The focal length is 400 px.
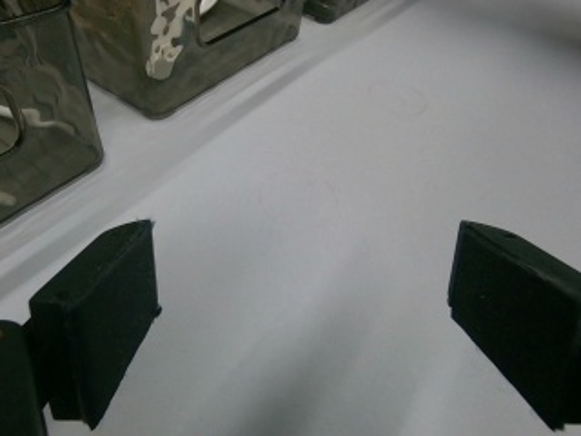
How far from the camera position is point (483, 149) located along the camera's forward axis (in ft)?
0.810

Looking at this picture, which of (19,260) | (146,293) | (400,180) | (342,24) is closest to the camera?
(146,293)

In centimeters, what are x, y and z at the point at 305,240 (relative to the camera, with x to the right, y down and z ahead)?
(0.7, 1.0, 18.3)

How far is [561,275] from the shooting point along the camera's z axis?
2.78 inches

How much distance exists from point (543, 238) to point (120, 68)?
23.7cm

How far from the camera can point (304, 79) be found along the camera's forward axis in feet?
0.875

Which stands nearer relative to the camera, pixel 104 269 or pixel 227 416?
pixel 104 269

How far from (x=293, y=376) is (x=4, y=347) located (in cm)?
10.3

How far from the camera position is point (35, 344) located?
0.211 feet

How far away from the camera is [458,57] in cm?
31.9

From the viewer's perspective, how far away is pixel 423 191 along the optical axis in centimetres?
21.6

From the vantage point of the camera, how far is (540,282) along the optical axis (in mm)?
70

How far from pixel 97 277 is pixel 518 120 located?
0.288 metres

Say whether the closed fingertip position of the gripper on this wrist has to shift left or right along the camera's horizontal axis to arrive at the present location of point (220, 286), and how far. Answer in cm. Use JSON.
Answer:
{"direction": "left", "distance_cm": 3.2}

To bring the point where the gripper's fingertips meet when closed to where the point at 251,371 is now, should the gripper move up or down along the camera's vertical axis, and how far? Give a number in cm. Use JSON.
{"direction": "down", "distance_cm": 4.8}

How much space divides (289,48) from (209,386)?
0.791 feet

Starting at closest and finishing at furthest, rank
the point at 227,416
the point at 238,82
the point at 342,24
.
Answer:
the point at 227,416 < the point at 238,82 < the point at 342,24

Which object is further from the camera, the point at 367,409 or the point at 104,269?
the point at 367,409

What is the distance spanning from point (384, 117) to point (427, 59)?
9.3 centimetres

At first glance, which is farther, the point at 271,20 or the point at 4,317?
the point at 271,20

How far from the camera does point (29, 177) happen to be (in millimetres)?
160

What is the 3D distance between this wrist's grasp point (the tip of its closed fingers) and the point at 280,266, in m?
0.060

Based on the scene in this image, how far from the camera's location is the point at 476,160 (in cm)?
23.9

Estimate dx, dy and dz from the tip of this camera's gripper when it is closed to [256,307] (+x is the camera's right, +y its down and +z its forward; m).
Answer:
(-0.017, 0.029, 0.044)

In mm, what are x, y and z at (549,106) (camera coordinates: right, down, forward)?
(185, -80, 291)

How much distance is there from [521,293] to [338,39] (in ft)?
0.925

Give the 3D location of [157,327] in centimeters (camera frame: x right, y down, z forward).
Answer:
(-5.1, 4.1, 14.6)
